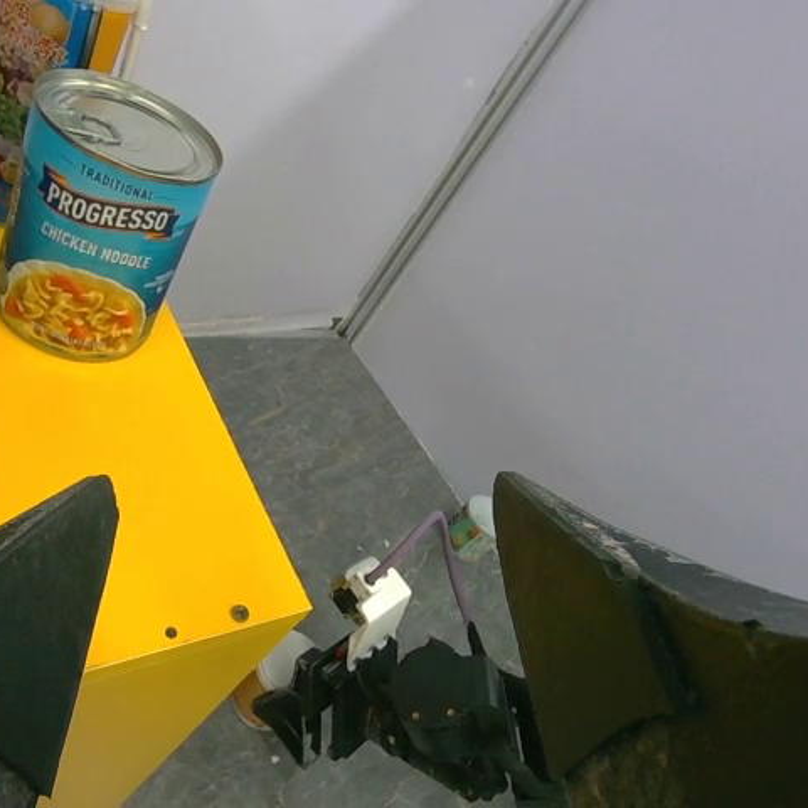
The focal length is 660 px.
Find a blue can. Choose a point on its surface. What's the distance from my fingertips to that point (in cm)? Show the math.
Where the fingertips would meet: pixel (301, 487), depth ≈ 14.9 cm
Blue can: pixel (120, 167), depth ≈ 26.3 cm
Ahead = object depth − fingertip depth = 26.3 − 14.9 = 11.4 cm
Right of the fingertips ≈ -7.5 cm
Down from the fingertips ≈ -11.4 cm
Distance = √(ahead² + right² + down²) = √(11.4² + (-7.5)² + (-11.4)²) = 17.8 cm
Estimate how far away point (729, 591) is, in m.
0.080
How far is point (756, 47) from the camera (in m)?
0.704
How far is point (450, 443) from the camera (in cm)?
105.7
